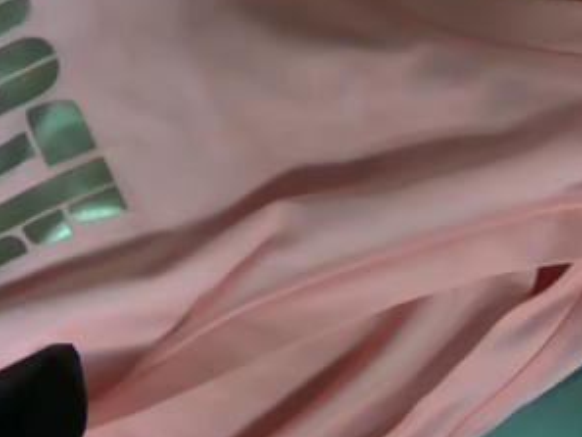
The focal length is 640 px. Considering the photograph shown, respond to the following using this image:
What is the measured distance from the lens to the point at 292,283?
0.674 feet

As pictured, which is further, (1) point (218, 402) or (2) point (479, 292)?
(1) point (218, 402)

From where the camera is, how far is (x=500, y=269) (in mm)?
191

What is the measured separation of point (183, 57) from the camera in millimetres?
204

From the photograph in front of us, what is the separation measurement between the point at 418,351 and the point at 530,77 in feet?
0.31

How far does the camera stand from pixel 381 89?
0.630ft

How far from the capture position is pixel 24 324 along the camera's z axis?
226 millimetres

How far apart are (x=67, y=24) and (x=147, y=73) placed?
0.097 ft

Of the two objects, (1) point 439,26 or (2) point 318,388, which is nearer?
(1) point 439,26

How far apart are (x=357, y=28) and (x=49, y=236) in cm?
11.9

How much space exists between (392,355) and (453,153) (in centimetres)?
6.8

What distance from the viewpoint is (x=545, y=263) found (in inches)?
7.44

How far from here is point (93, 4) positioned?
0.677 feet

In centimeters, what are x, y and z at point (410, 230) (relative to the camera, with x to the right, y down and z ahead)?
(3.7, 0.4, 19.4)

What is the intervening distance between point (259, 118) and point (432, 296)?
7.8cm

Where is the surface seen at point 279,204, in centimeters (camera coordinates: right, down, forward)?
(-0.3, -0.5, 20.3)

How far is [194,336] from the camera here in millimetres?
216

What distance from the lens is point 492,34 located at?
18.3 centimetres

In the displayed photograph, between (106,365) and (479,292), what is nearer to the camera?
(479,292)

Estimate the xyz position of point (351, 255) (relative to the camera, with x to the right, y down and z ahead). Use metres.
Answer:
(0.020, 0.011, 0.199)

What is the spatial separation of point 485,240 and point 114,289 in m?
0.12
